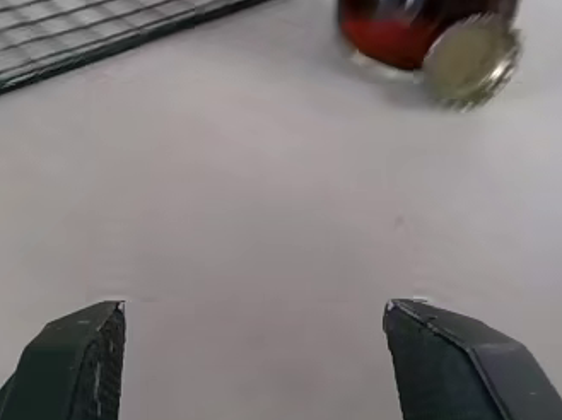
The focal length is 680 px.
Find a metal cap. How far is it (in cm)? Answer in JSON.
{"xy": [470, 62], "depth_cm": 20.2}
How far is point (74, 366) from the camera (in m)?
0.075
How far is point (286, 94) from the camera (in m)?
0.197
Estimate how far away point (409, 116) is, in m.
0.192
